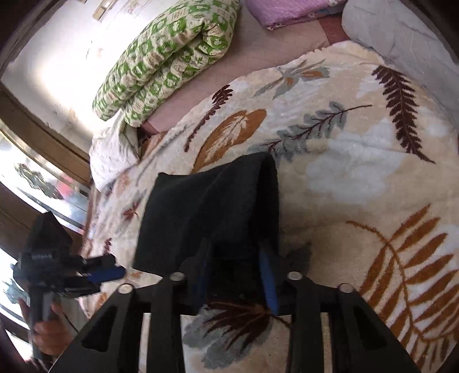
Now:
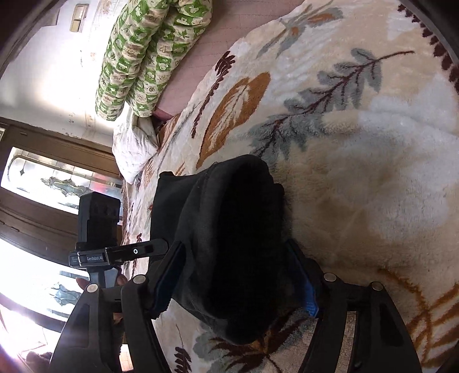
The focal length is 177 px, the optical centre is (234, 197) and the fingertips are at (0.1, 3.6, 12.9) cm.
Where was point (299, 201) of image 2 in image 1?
[288, 191]
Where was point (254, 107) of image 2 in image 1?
[252, 133]
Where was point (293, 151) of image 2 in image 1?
[282, 162]
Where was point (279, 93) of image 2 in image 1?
[274, 125]
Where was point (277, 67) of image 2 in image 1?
[273, 107]
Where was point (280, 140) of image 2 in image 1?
[273, 155]
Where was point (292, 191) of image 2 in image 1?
[282, 186]
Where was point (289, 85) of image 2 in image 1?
[282, 120]
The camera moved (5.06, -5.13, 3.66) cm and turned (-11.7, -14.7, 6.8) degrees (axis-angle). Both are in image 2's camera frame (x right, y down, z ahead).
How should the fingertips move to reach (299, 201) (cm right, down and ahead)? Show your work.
Same point in image 1: (288, 191)
Lens distortion: small
Corrected for the turn = (288, 191) rotated by (11.7, 14.7, -6.8) degrees = (343, 140)
Disparity in y = 140 - 201 = -61 px
Pixels from centre = 140 - 197 = -57 px
Depth = (focal length · move down - pixels from centre · move ahead) / disparity = (177 · (-5.13) - (-57) · 3.66) / (-61) = (-908.01 - (-208.62)) / (-61) = -699.39 / (-61) = 11.5 cm
Right of the camera ≈ 4.5 cm
Down from the camera ≈ 0.3 cm
Offset = (right, down, depth) - fingertips = (4.5, 0.3, 11.5) - (0.1, 3.6, 12.9) = (4.4, -3.3, -1.4) cm
Between the fingers? no
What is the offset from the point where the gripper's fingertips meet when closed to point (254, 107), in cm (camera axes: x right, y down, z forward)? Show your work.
Same point in image 1: (252, 133)
Lens distortion: large, but it has little effect on this depth
Corrected for the turn = (252, 133) rotated by (11.7, 14.7, -6.8) degrees = (293, 78)
Disparity in x = 293 - 254 = 39 px
Pixels from centre = 293 - 234 = 59 px
Depth = (focal length · move right - pixels from centre · move ahead) / disparity = (177 · 5.06 - 59 · 3.66) / 39 = (895.62 - 215.94) / 39 = 679.68 / 39 = 17.4 cm
Right of the camera ≈ 2.2 cm
Down from the camera ≈ -9.8 cm
Offset = (right, down, depth) - fingertips = (2.2, -9.8, 17.4) - (0.1, 3.6, 12.9) = (2.1, -13.4, 4.5) cm
Between the fingers? no
